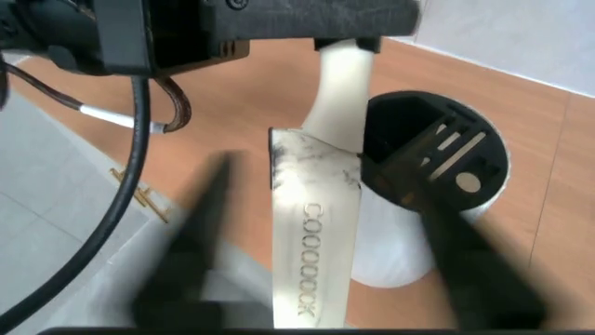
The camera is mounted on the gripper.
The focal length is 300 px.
closer to camera: pixel (568, 262) or pixel (559, 69)?
pixel (568, 262)
How far away does pixel (90, 275) sit from the point where this was shot in cm? Just the number.
118.4
What's the camera depth reading for pixel (483, 102) in cm? Just the number.
60.6
